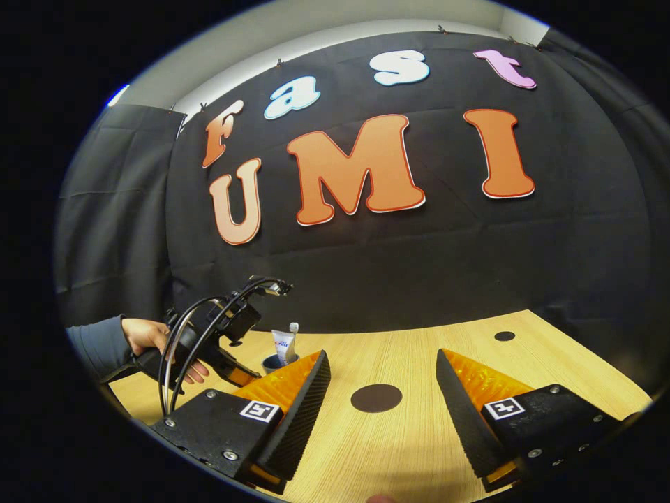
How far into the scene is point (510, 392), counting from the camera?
Roughly 6.0 cm
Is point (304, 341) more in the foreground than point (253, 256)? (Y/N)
Y
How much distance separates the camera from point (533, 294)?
Roughly 42.9 cm
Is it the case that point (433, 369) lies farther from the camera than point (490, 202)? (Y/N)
N
